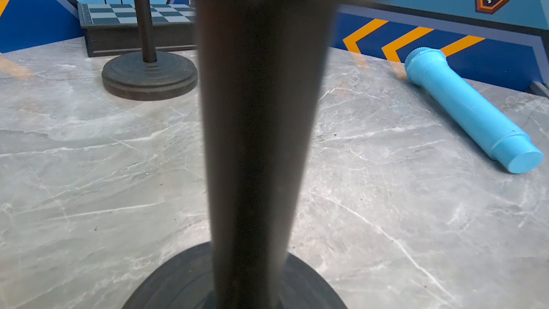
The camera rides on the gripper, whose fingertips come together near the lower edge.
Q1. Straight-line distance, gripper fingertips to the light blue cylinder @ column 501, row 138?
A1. Something like 0.288 metres.

